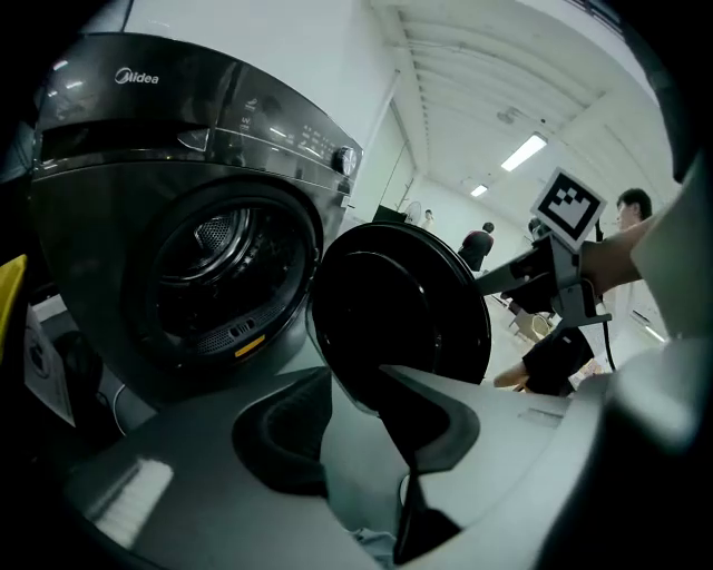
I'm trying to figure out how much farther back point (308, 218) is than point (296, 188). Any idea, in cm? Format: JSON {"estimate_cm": 7.5}
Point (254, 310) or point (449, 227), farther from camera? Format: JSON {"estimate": "point (449, 227)"}
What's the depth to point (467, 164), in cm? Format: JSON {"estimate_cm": 283.8}
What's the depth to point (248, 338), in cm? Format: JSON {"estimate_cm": 39.5}
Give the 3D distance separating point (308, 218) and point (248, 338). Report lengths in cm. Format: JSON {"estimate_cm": 34.4}
